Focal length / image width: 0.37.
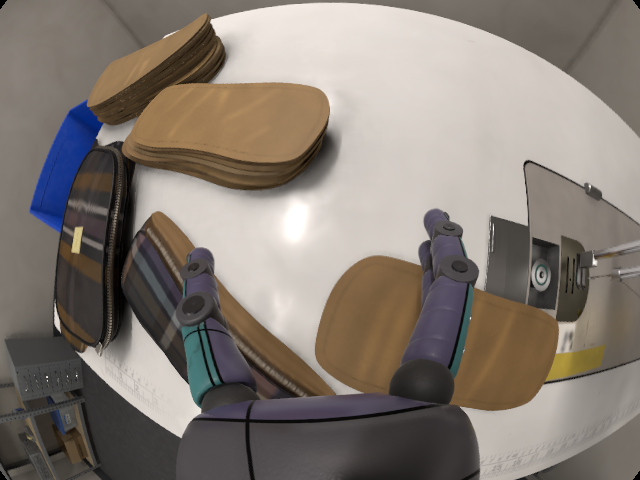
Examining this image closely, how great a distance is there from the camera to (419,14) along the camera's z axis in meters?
0.184

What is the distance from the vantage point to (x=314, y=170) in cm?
15.5

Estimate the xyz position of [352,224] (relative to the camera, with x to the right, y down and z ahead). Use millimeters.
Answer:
(20, -10, 146)

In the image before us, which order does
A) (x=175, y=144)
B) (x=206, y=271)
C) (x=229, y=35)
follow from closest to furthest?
(x=206, y=271), (x=175, y=144), (x=229, y=35)

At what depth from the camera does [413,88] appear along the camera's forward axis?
0.160 metres

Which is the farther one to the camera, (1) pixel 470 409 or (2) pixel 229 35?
(2) pixel 229 35

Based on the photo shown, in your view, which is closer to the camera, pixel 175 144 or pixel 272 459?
pixel 272 459

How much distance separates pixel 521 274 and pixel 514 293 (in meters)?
0.015

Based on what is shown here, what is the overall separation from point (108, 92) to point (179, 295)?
268 mm

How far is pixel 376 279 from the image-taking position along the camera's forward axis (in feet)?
0.447

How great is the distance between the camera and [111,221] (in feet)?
0.477

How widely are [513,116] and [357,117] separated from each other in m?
0.152

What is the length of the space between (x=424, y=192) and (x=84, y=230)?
0.944ft

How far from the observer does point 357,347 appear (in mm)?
130

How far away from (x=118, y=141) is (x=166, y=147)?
14.0cm

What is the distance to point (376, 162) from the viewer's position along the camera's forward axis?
0.151 metres

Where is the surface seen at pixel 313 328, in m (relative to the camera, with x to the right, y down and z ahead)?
(-0.004, 0.053, 0.137)

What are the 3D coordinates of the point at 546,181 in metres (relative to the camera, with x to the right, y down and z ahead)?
(0.192, -0.050, 0.132)

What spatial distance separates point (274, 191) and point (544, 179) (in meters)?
0.223

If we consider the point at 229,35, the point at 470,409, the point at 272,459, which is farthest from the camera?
the point at 229,35

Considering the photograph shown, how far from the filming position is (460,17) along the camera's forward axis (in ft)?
2.668

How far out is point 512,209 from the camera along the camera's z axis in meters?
0.133

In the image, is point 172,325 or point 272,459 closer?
point 272,459
